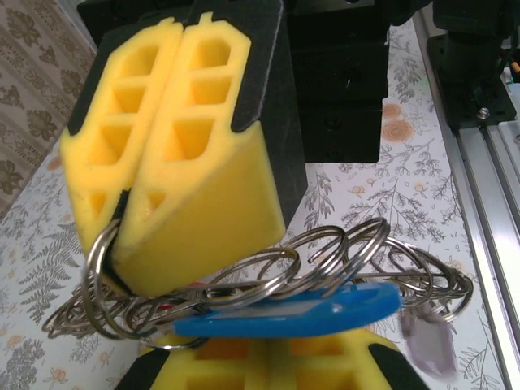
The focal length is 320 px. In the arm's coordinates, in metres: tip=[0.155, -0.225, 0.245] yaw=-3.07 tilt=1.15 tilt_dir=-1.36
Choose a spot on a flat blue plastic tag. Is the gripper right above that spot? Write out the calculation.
Flat blue plastic tag: at (285, 318)
Where the gripper would land: (268, 311)
Gap right in the picture ~ 0.013 m
Gap up in the picture ~ -0.014 m
Picture right, in the arm's axes = (cos(yaw), sin(yaw)) = (cos(-3.07), sin(-3.07)) = (-0.997, -0.072)
Picture up, in the arm's axes = (-sin(yaw), cos(yaw)) = (0.072, -0.997)
Move = gap right * picture right + gap up * picture up = 0.013 * (-0.997, -0.072) + (-0.014) * (0.072, -0.997) = (-0.014, 0.013) m
Goal = tip + move = (0.155, -0.225) + (-0.014, 0.013) = (0.141, -0.212) m
Distance to move = sqrt((-0.014)**2 + 0.013**2) = 0.019 m
Lined up (within 0.02 m)? 0.019 < 0.02, so yes
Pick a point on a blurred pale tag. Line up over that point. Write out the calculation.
Blurred pale tag: at (426, 345)
Where the gripper would land: (268, 311)
Gap right in the picture ~ 0.073 m
Gap up in the picture ~ 0.036 m (measured parallel to the ground, though from here the point appears below the landing spot)
Picture right, in the arm's axes = (cos(yaw), sin(yaw)) = (cos(-3.07), sin(-3.07)) = (-0.997, -0.072)
Picture up, in the arm's axes = (-sin(yaw), cos(yaw)) = (0.072, -0.997)
Move = gap right * picture right + gap up * picture up = 0.073 * (-0.997, -0.072) + 0.036 * (0.072, -0.997) = (-0.070, -0.041) m
Goal = tip + move = (0.155, -0.225) + (-0.070, -0.041) = (0.085, -0.266) m
Distance to move = sqrt((-0.070)**2 + (-0.041)**2) = 0.081 m
Lined up already (within 0.02 m)? 0.081 >= 0.02, so no
